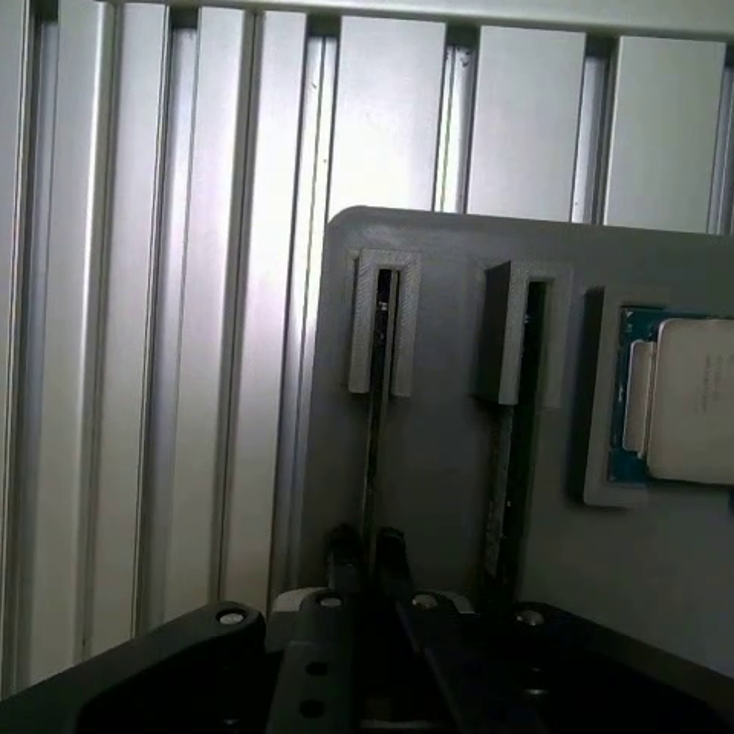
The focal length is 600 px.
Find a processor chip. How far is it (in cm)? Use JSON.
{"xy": [721, 401], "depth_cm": 15.1}
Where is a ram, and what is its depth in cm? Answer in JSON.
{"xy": [372, 444], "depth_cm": 16.0}
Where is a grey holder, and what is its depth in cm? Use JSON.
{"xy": [438, 461], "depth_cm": 16.7}
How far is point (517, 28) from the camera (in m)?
0.170
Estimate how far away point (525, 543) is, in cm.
15.3
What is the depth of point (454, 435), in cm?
16.6
